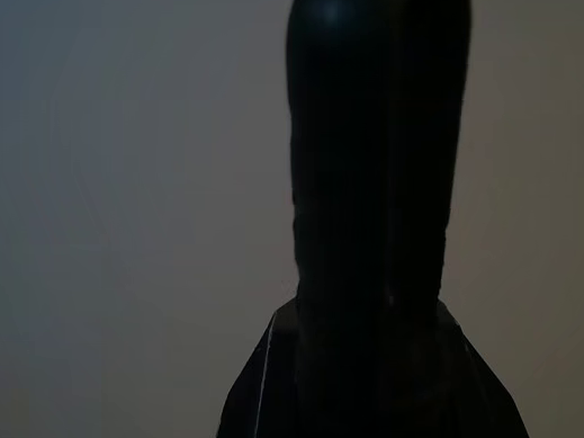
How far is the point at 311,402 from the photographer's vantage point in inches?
2.68

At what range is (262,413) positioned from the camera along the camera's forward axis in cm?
7.1

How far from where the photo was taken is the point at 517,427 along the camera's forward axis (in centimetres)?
7.3

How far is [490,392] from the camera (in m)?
0.076

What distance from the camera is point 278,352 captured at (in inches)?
3.07

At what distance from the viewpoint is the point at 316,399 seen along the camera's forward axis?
2.67 inches

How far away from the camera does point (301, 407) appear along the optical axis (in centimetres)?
6.9

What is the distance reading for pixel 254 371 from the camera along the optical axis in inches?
3.06

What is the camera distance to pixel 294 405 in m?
0.070
